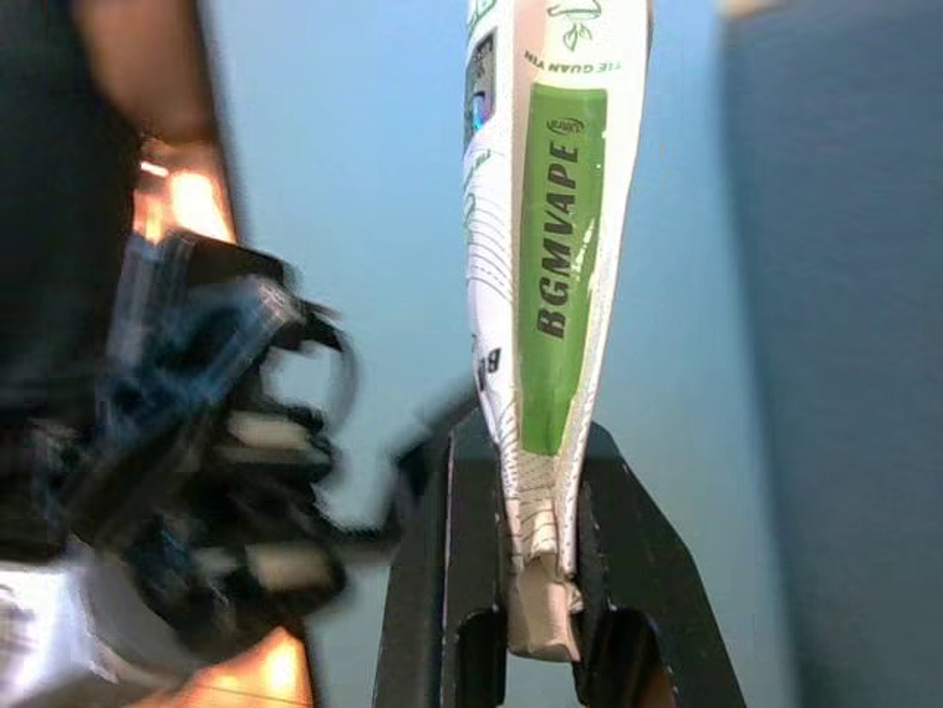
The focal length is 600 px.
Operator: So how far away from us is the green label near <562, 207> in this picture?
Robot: 8.5 cm
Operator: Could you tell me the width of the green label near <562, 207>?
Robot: 1.0 cm
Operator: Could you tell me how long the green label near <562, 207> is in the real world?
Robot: 5.2 cm
